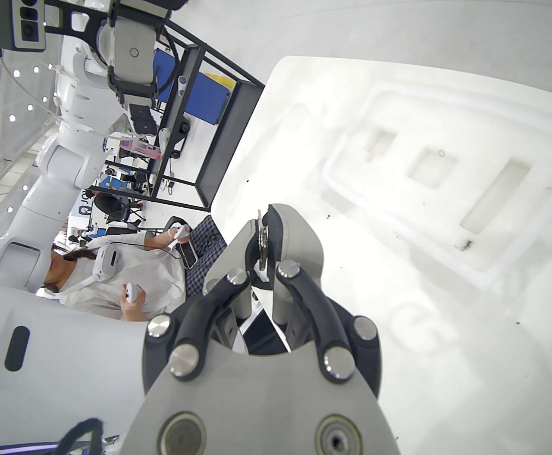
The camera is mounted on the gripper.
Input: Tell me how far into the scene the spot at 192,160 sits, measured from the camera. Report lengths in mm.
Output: 2664
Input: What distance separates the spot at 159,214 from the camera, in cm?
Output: 328.9
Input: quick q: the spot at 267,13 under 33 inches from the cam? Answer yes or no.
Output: No
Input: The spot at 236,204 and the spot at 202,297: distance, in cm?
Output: 62.5
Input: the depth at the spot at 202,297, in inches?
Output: 3.0
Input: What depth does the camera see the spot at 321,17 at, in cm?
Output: 135.4
